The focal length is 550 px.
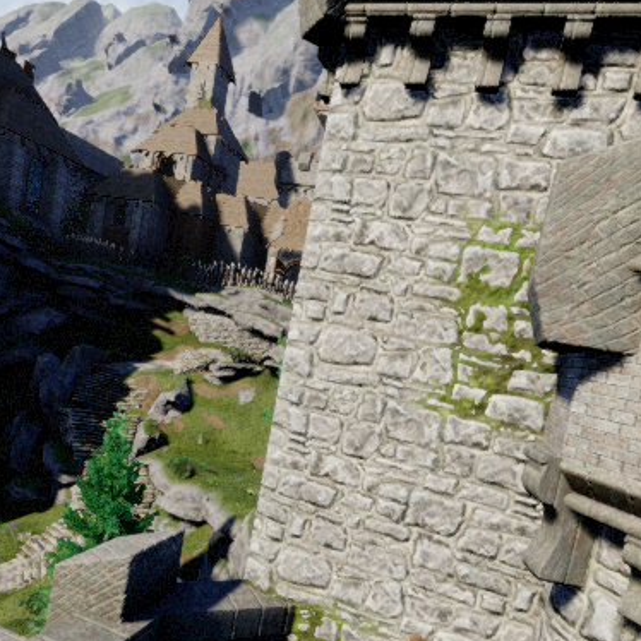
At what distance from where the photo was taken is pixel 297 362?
28.7 ft

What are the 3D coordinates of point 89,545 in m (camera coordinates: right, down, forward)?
(-7.69, 7.53, 17.34)

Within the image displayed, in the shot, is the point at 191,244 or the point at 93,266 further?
the point at 191,244

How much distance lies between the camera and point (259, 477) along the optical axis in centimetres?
2611

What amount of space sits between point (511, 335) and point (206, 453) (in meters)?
25.4

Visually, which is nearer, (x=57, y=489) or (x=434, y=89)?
(x=434, y=89)

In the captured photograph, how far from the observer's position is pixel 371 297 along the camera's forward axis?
8430 mm

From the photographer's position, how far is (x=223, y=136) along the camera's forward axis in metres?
59.1

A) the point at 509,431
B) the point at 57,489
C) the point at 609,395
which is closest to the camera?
the point at 609,395

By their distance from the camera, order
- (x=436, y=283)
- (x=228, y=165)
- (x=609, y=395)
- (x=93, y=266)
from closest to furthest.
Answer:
(x=609, y=395), (x=436, y=283), (x=93, y=266), (x=228, y=165)

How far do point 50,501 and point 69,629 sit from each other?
2531 cm

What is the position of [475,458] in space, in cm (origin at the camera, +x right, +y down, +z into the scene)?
(225, 202, 772)

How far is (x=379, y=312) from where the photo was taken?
8.36 meters

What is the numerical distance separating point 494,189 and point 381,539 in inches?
210

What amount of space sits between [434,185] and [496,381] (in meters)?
2.95

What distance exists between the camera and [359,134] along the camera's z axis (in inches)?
343

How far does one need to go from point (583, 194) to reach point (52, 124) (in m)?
45.6

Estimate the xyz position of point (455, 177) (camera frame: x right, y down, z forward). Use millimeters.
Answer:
(1917, -1971, 8219)

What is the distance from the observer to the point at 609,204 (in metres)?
5.63

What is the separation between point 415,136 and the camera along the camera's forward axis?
8457mm

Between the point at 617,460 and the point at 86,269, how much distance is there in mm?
41522

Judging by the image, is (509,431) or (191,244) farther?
(191,244)

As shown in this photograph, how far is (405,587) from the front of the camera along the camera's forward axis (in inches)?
308
